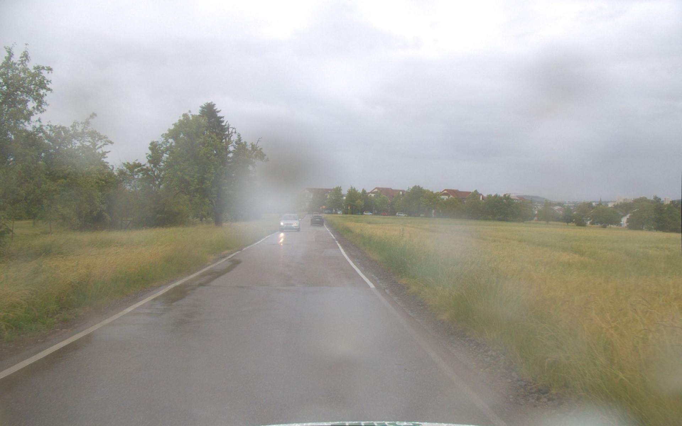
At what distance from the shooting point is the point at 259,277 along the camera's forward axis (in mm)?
14353

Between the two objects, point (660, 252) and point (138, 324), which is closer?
point (138, 324)

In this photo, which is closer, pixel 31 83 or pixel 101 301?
pixel 101 301

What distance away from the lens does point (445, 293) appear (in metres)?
9.56

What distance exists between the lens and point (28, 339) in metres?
7.05

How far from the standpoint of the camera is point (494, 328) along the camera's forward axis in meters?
7.12

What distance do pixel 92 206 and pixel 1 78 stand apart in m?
3.85

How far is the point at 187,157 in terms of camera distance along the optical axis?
1846 inches

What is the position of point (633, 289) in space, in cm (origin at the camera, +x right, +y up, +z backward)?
(471, -126, -943)

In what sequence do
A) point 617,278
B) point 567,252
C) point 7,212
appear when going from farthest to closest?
point 567,252 → point 7,212 → point 617,278

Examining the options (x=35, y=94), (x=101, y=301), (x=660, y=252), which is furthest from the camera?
(x=660, y=252)

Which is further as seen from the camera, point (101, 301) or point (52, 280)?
point (101, 301)

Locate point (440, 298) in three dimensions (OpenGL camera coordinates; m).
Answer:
(1.42, -1.27, -8.59)

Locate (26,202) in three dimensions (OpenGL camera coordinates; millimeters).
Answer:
(-7859, 176, -14093)

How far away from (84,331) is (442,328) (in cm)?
495

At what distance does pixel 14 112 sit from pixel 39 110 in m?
2.04

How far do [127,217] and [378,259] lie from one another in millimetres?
48803

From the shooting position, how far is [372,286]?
1278 centimetres

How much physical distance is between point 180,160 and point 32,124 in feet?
95.1

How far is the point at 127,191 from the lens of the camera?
51.2m

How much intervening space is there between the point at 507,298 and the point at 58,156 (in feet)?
41.6

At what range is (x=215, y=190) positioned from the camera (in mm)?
43664

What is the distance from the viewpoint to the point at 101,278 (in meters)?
10.3
